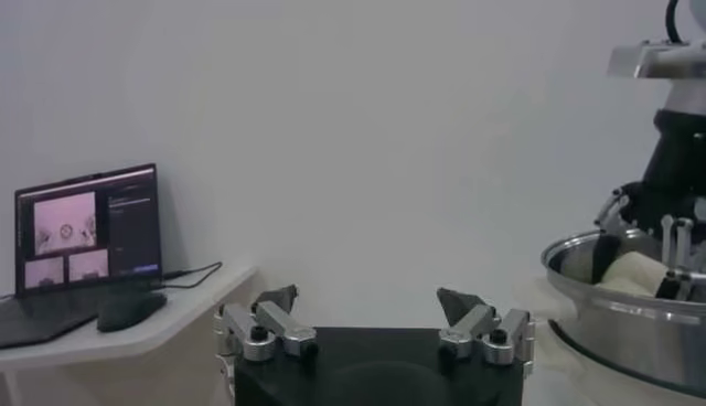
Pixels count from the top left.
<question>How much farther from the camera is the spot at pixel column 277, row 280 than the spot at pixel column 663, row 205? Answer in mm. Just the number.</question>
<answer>457</answer>
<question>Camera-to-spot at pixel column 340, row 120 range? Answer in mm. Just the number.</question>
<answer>742</answer>
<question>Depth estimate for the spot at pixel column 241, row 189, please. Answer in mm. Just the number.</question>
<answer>783</answer>
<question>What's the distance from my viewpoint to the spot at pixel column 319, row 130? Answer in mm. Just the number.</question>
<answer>750</answer>
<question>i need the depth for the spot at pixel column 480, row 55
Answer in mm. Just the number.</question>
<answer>696</answer>
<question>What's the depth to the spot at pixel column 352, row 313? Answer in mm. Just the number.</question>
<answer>768</answer>
